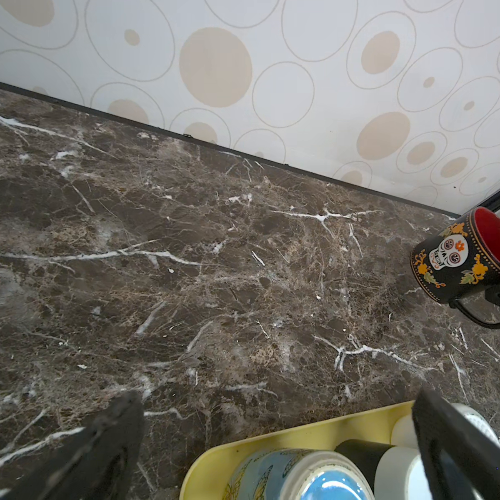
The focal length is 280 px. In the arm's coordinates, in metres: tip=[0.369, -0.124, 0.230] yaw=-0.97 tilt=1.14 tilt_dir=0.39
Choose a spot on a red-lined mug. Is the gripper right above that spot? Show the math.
Red-lined mug: at (471, 257)
Where the gripper would land: (175, 449)
Offset right in the image ≈ 0.317 m
Offset up in the image ≈ 0.195 m
Image right, in the arm's axes = (cos(yaw), sin(yaw)) = (cos(-0.97), sin(-0.97)) = (0.565, -0.825)
Image up, in the arm's axes = (-sin(yaw), cos(yaw)) = (0.825, 0.565)
Move = offset right * image right + offset up * image up = 0.317 * (0.565, -0.825) + 0.195 * (0.825, 0.565) = (0.340, -0.151) m
Target = tip + move = (0.369, -0.124) + (0.340, -0.151) = (0.709, -0.275) m
Length of the move = sqrt(0.340^2 + (-0.151)^2) = 0.372 m
Lined up (within 0.02 m)? 0.372 >= 0.02, so no
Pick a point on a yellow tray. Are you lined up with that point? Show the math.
Yellow tray: at (371, 424)
Where the gripper would land: (175, 449)
Offset right in the image ≈ 0.228 m
Offset up in the image ≈ 0.026 m
Image right, in the arm's axes = (cos(yaw), sin(yaw)) = (cos(-0.97), sin(-0.97)) = (0.565, -0.825)
Image up, in the arm's axes = (-sin(yaw), cos(yaw)) = (0.825, 0.565)
Move = offset right * image right + offset up * image up = 0.228 * (0.565, -0.825) + 0.026 * (0.825, 0.565) = (0.150, -0.173) m
Target = tip + move = (0.369, -0.124) + (0.150, -0.173) = (0.519, -0.297) m
Length of the move = sqrt(0.150^2 + (-0.173)^2) = 0.229 m
Lined up (within 0.02 m)? 0.229 >= 0.02, so no
